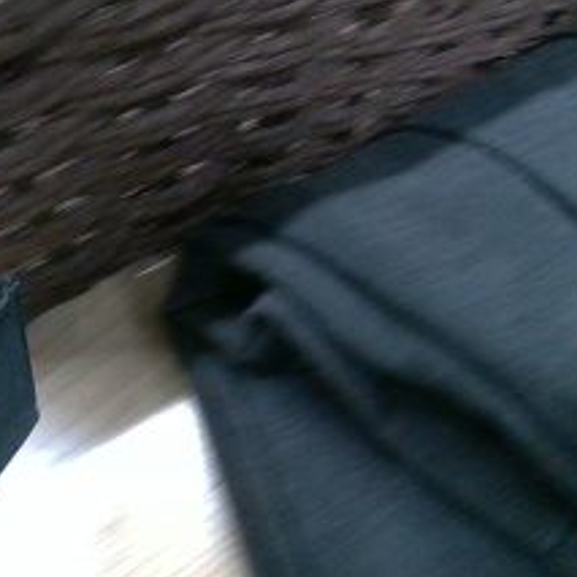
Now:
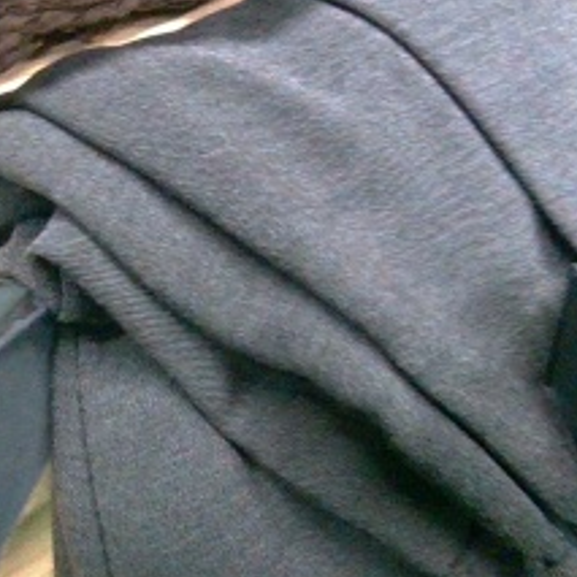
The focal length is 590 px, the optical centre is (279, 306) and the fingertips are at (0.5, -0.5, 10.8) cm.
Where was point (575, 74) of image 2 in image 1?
out of view
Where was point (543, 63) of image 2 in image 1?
out of view
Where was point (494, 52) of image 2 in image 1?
[568, 157]
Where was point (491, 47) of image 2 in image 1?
[564, 153]
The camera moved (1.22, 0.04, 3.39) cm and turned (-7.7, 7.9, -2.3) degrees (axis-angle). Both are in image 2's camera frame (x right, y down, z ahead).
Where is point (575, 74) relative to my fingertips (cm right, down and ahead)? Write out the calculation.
In image 1: out of view, so can't triangulate
Depth by eye ≈ 11.7 cm
Right of the camera = (x - centre x) × depth / focal length = (575 - 279) × 11.7 / 590 = 5.9 cm
Down from the camera = (y - centre y) × depth / focal length = (74 - 306) × 11.7 / 590 = -4.6 cm
Offset = (right, down, depth) - fingertips = (5.9, -4.6, 11.7) - (0.5, -0.5, 10.8) = (5.4, -4.1, 0.9) cm
Between the fingers? no
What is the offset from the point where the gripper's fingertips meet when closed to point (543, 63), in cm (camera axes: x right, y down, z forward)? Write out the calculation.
In image 1: out of view, so can't triangulate
Depth by eye ≈ 11.3 cm
Right of the camera = (x - centre x) × depth / focal length = (543 - 279) × 11.3 / 590 = 5.1 cm
Down from the camera = (y - centre y) × depth / focal length = (63 - 306) × 11.3 / 590 = -4.7 cm
Offset = (right, down, depth) - fingertips = (5.1, -4.7, 11.3) - (0.5, -0.5, 10.8) = (4.6, -4.2, 0.5) cm
Between the fingers? no
